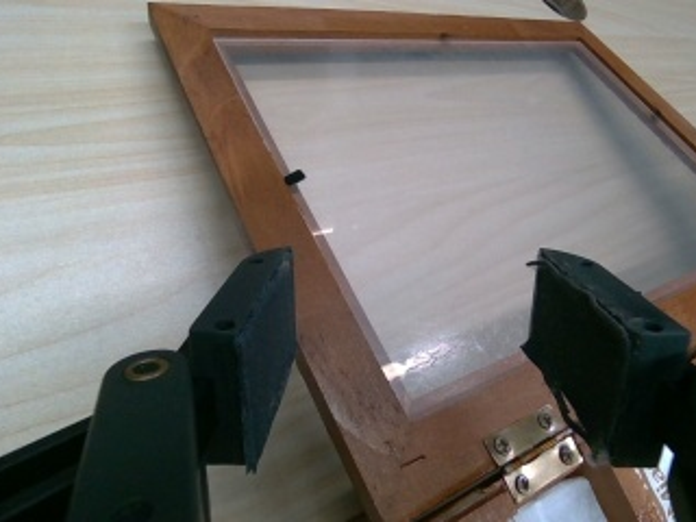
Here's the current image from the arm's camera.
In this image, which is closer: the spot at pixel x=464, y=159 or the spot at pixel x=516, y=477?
the spot at pixel x=516, y=477
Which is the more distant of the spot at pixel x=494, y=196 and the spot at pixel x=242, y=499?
the spot at pixel x=494, y=196
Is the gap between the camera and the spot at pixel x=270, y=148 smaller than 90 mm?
nope
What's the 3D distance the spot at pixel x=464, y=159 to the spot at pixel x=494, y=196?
about 23 mm
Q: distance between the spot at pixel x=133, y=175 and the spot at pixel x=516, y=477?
about 149 mm
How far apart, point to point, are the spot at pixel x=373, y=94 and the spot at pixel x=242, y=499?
about 175 mm
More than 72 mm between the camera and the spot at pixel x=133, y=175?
yep
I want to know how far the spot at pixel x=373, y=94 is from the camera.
about 222 mm
